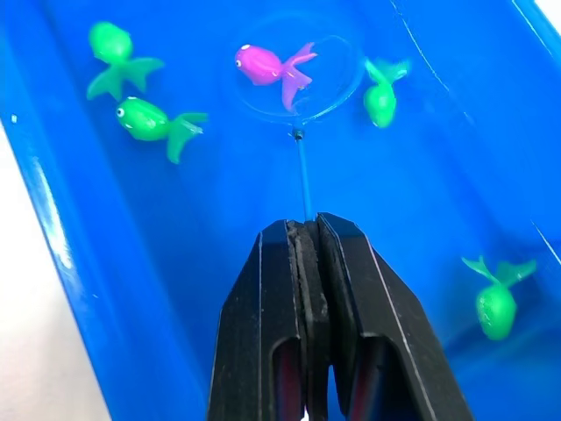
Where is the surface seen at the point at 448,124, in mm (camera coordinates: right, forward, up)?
(85, 173, 42)

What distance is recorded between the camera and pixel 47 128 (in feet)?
0.40

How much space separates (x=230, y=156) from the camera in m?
0.16

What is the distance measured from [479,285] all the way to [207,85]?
157mm

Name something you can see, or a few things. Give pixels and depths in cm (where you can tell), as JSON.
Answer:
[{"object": "net", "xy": [298, 78]}, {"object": "pink fish", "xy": [267, 66], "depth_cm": 16.1}]

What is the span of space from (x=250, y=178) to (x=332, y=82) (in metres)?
0.07

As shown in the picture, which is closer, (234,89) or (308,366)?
(308,366)

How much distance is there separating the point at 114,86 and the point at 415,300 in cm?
15.2

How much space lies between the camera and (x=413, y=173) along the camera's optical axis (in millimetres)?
167

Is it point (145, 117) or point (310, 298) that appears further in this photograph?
point (145, 117)

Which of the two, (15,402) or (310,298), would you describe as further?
(15,402)

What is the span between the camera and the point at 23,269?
12.2cm

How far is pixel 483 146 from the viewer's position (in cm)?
16.8

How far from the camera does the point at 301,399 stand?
6.2 cm

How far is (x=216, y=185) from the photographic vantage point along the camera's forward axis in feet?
0.51

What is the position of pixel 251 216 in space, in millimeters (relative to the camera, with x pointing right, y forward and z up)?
(-13, 152, -4)

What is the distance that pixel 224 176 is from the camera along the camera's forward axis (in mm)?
156

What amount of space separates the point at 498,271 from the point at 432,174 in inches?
2.07
